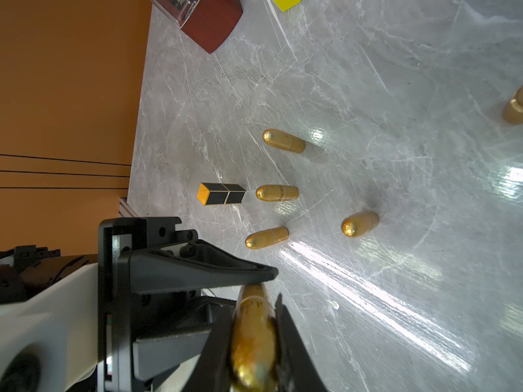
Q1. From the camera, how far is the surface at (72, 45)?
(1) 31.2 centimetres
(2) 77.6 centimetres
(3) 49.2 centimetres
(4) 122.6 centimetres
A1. 3

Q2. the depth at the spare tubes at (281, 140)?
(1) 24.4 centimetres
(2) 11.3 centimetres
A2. 1

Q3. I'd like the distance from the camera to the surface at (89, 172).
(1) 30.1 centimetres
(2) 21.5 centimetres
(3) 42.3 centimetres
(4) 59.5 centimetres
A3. 4

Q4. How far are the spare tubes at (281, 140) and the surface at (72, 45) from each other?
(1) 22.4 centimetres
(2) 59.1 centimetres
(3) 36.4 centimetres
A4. 2

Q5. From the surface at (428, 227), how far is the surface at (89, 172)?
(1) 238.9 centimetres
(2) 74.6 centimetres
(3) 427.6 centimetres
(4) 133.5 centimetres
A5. 2

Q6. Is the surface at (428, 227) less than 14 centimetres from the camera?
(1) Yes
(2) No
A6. 2

